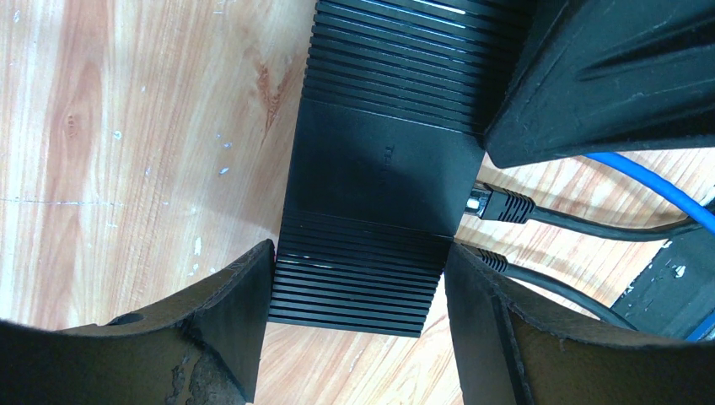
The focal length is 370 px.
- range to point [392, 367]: 0.201 m
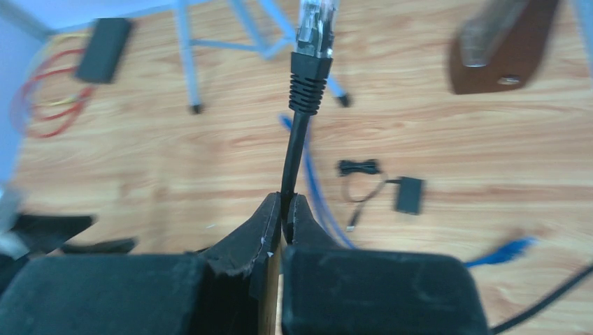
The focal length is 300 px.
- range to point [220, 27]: 0.629 m
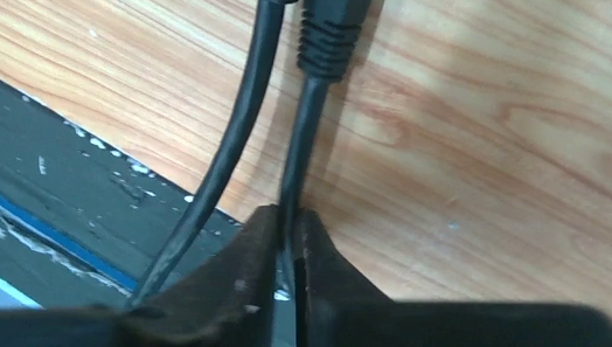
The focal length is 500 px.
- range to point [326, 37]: 0.107 m
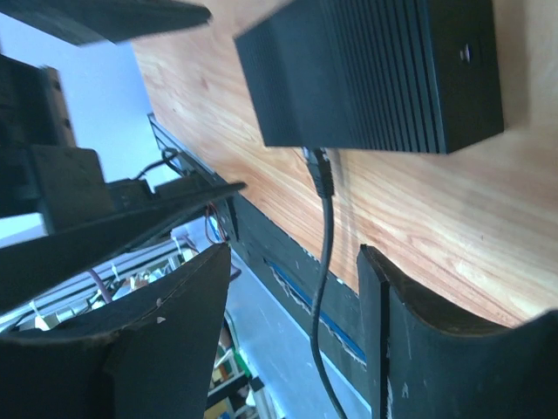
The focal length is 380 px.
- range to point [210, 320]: 0.122 m
